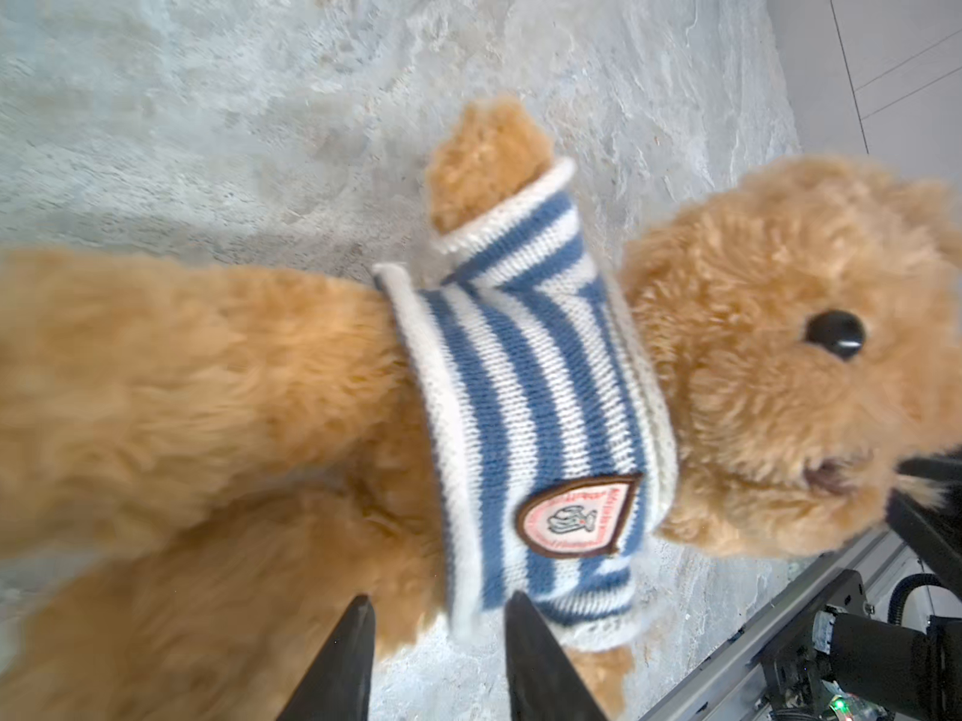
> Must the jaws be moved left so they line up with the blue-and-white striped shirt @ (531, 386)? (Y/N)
N
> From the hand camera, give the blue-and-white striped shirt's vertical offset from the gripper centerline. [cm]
3.4 centimetres up
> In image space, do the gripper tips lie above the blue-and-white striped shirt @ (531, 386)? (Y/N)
N
